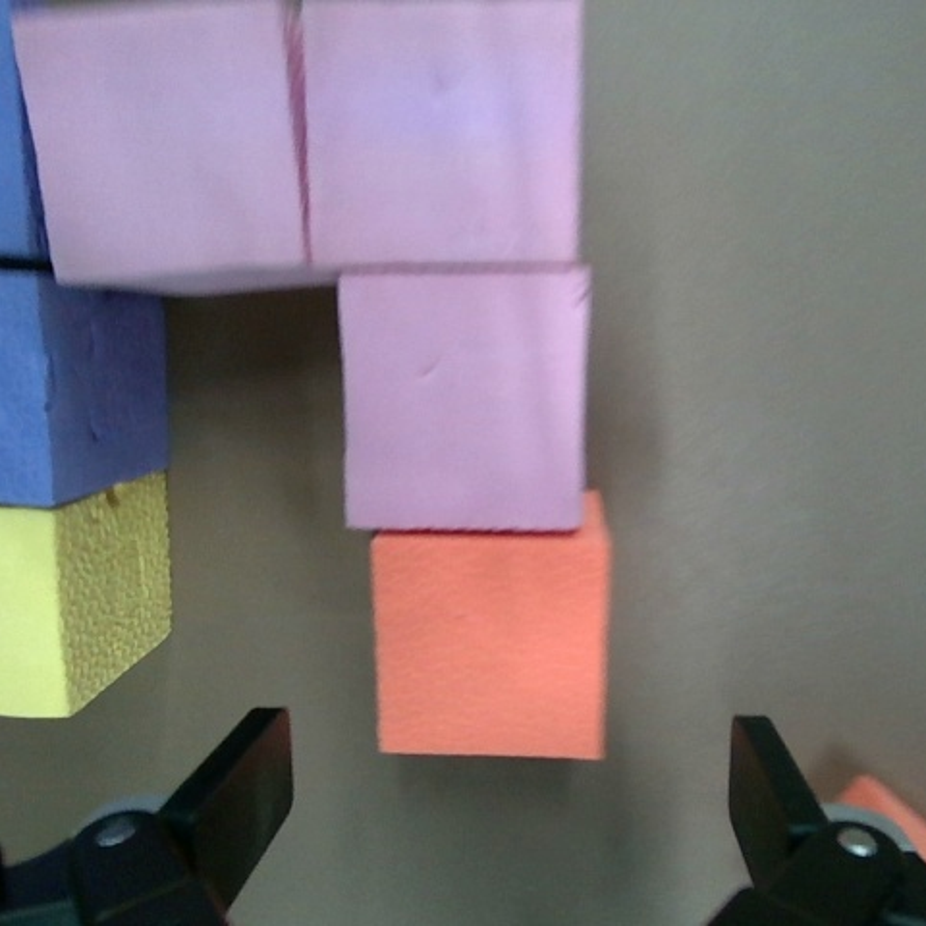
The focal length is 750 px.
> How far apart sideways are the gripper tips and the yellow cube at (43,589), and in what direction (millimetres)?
left: 124
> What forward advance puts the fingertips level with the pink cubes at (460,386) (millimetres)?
21
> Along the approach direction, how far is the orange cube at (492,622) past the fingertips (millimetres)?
26
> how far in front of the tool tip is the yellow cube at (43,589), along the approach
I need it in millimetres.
31
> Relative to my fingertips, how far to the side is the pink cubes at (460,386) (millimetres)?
left: 13
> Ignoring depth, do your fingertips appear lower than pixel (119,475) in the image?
yes
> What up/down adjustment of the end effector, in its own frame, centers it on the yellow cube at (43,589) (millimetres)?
up: 29
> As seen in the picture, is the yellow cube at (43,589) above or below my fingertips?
above
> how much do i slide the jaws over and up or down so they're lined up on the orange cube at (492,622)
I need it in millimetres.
left: 7 and up: 22
